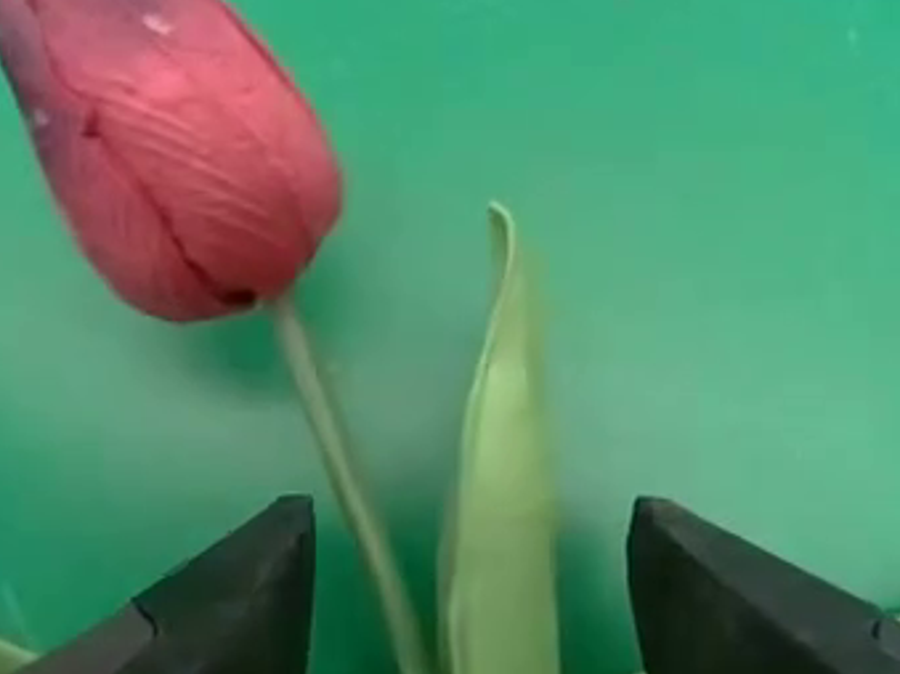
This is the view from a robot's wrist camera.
What horizontal-and-vertical displacement aligns the gripper with the dusky red tulip at x=160, y=149? Left: 1.2 in, up: 1.9 in.
The dusky red tulip at x=160, y=149 is how far from the camera? 3.6 in.
